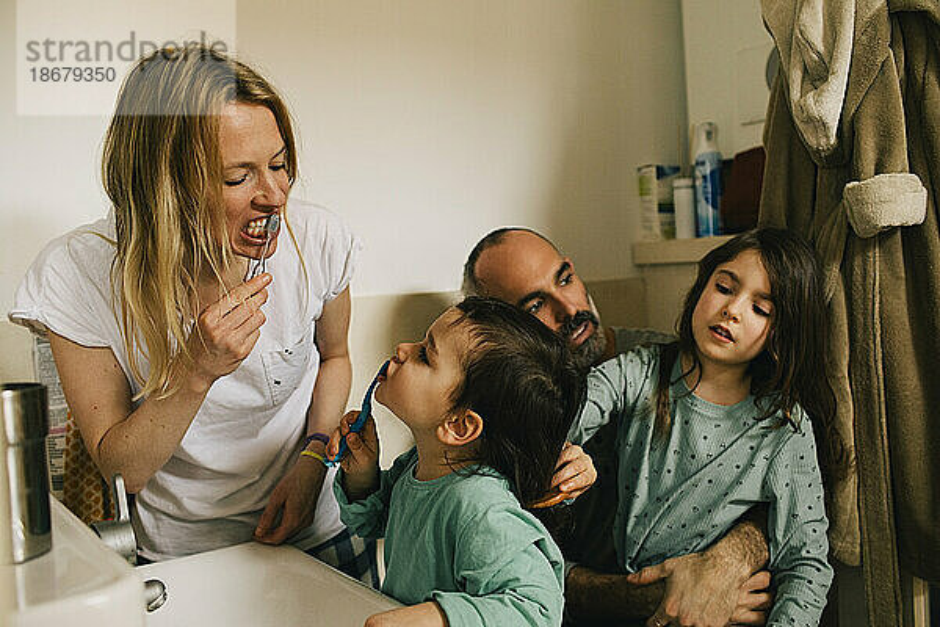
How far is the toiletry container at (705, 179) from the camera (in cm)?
143.8
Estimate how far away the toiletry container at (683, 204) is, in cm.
144.1
